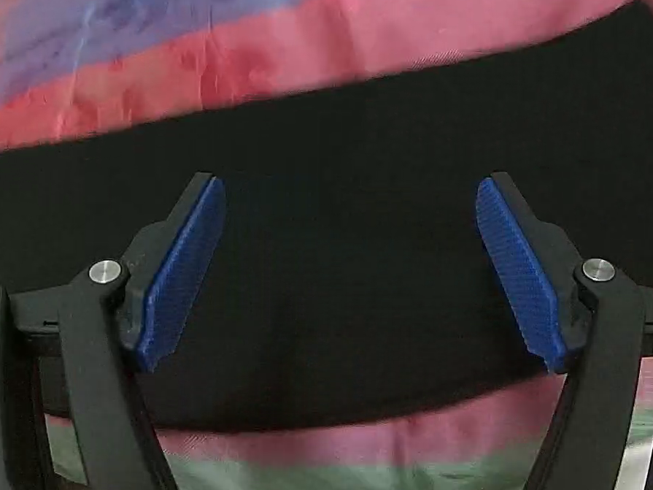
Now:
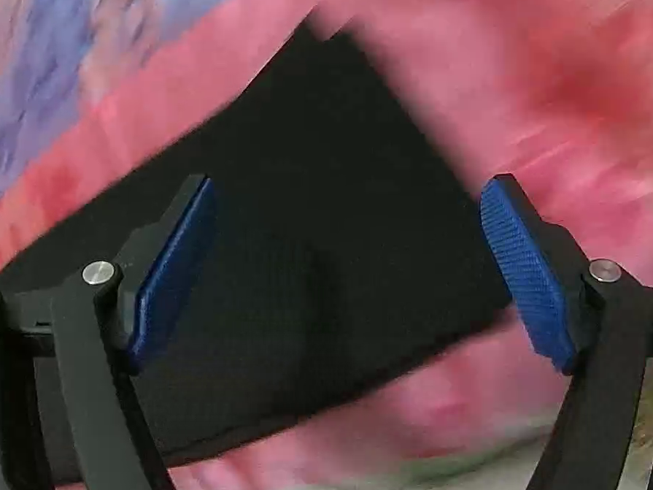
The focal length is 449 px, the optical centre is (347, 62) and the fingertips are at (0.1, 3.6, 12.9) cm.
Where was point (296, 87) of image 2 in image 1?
[618, 52]
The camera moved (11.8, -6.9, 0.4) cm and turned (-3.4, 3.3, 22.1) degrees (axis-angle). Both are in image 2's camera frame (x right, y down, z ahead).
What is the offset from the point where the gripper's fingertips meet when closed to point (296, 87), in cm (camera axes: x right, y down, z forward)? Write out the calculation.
Match in image 1: (618, 52)
Lens distortion: too large to triangulate
Depth ~ 18.5 cm
Right of the camera = (x - centre x) * depth / focal length = (296 - 347) * 18.5 / 449 = -2.1 cm
Down from the camera = (y - centre y) * depth / focal length = (87 - 62) * 18.5 / 449 = 1.0 cm
Offset = (right, down, depth) - fingertips = (-2.1, 1.0, 18.5) - (0.1, 3.6, 12.9) = (-2.2, -2.6, 5.6) cm
Between the fingers? no
